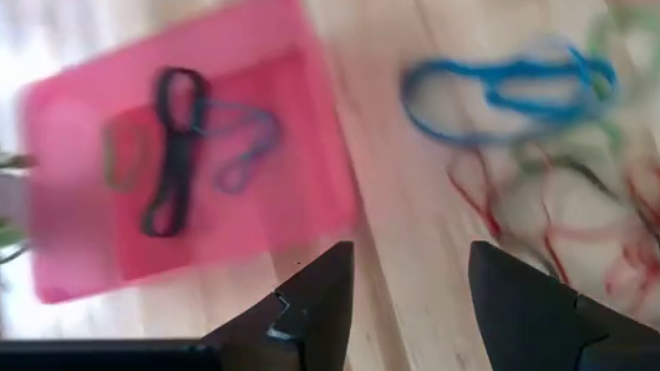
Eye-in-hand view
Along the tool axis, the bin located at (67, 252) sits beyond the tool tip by 196 millimetres.
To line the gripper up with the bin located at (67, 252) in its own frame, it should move 272 millimetres to the left and 104 millimetres down.
